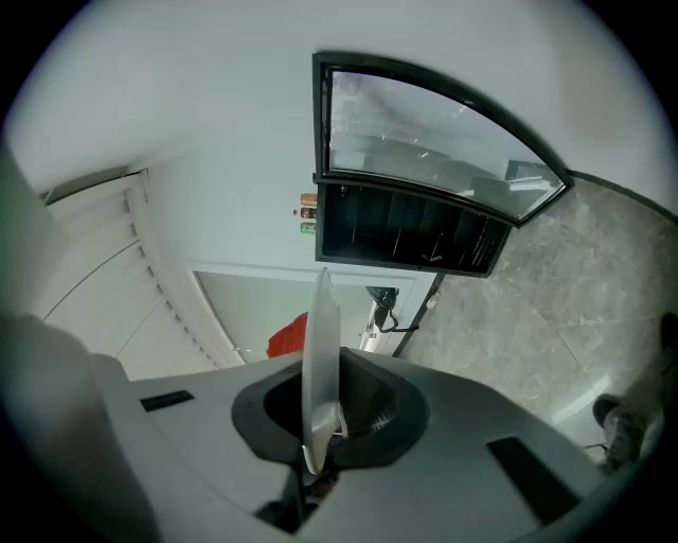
Distance, the spot at pixel 402,192 to the spot at pixel 375,147? Give it in centimetres. Just the number.
Answer: 18.4
camera distance: the spot at pixel 266,297 less than the fridge at 413,228? Reply YES or NO.
Answer: NO
Is it more than 45 cm from the camera to the spot at pixel 287,129? Reply YES or NO.
Answer: YES
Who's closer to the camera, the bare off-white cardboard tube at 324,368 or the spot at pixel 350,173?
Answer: No bare off-white cardboard tube visible
